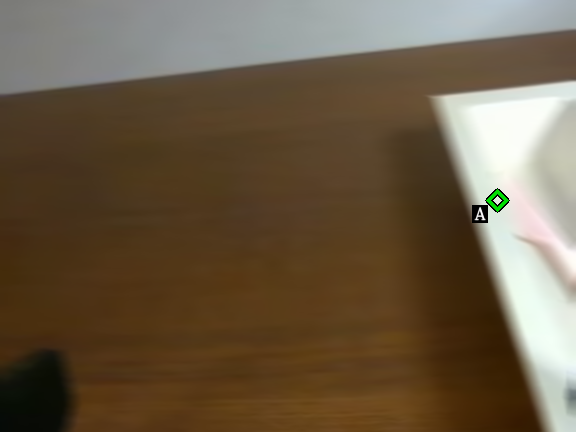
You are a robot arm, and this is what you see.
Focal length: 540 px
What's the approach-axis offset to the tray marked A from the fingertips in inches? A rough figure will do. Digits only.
8
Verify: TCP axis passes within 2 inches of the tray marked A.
No
